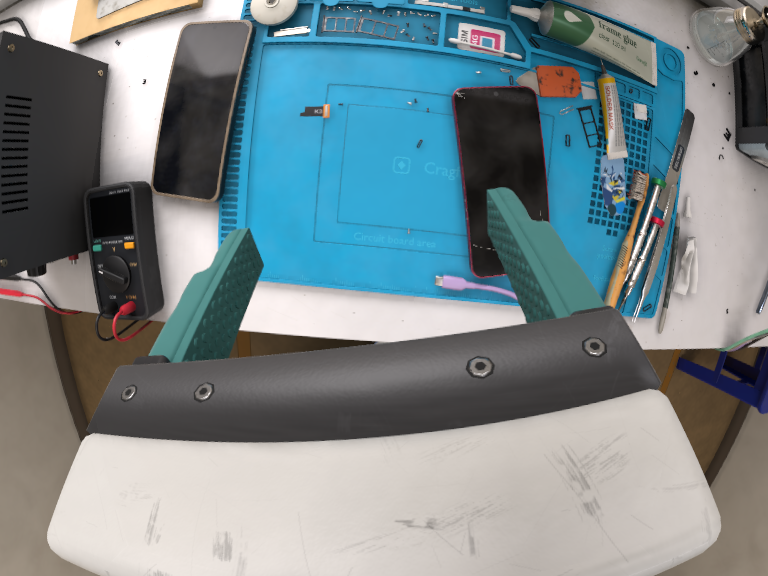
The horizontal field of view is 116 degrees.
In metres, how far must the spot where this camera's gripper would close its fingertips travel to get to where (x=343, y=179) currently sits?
0.174

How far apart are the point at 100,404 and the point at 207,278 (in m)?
0.063

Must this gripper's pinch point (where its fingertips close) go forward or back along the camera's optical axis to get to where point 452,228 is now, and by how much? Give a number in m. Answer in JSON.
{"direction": "forward", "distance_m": 0.169}

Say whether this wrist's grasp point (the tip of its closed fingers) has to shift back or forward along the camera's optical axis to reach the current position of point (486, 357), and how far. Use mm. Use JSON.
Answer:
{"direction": "back", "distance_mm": 89}

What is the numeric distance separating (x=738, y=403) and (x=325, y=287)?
2.144 m

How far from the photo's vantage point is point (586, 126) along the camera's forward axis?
292mm

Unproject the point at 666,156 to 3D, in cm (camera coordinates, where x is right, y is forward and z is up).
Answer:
(28.7, 29.5, 13.3)

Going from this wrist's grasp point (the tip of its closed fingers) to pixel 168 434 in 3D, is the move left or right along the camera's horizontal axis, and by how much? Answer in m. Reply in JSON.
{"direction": "left", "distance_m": 0.032}

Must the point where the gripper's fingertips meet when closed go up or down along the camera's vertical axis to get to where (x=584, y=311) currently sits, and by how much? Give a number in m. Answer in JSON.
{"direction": "down", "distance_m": 0.030}

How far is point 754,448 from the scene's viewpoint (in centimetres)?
108.8

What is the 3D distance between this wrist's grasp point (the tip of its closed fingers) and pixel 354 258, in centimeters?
17.7

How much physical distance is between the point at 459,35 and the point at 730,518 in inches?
92.27

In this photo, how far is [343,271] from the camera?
330 millimetres

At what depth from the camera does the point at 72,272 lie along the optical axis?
0.334 meters

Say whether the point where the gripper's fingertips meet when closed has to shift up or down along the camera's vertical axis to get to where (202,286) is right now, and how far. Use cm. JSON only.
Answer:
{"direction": "down", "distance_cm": 2.4}

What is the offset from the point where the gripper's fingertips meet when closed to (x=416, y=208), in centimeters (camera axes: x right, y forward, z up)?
(3.4, 16.4, 4.3)

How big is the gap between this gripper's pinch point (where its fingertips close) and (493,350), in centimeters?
9.8

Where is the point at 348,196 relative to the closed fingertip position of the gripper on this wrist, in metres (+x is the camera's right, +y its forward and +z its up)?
(-0.023, 0.162, 0.053)

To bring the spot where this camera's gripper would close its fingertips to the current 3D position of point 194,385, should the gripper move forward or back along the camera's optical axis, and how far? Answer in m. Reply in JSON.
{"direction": "back", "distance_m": 0.084}

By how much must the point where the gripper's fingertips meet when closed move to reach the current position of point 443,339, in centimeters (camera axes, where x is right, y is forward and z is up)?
(1.7, -8.4, -3.3)
